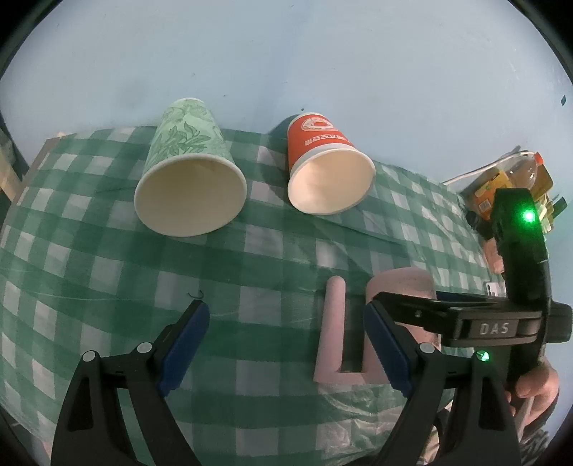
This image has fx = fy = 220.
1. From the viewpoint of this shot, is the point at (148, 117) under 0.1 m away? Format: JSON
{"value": false}
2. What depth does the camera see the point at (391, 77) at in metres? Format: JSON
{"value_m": 0.197}
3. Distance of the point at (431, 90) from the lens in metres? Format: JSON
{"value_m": 0.203}
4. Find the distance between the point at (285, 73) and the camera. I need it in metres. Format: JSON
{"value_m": 0.199}
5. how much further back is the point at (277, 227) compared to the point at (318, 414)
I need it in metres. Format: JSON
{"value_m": 0.069}
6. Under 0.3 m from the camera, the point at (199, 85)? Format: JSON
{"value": true}
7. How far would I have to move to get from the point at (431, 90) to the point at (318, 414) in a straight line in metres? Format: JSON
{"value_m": 0.409}
